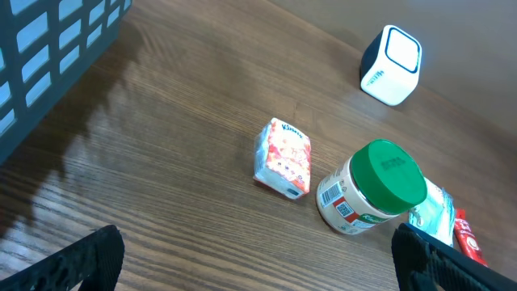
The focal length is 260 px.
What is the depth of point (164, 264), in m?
0.190
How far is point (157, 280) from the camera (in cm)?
18.3
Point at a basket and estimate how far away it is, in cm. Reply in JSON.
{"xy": [58, 33], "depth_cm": 16.2}
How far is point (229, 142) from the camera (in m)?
0.281
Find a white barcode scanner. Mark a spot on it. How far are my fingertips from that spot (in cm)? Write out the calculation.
Where the fingertips would meet: at (256, 238), depth ≈ 9.5 cm
White barcode scanner: at (392, 56), depth ≈ 45.3 cm
Forward = object depth - fingertip depth = 45.3 - 9.5 = 35.8 cm
Right of the fingertips ≈ 23.2 cm
Down from the fingertips ≈ -18.8 cm
Total distance = √(forward² + right² + down²) = √(35.8² + 23.2² + (-18.8)²) = 46.6 cm
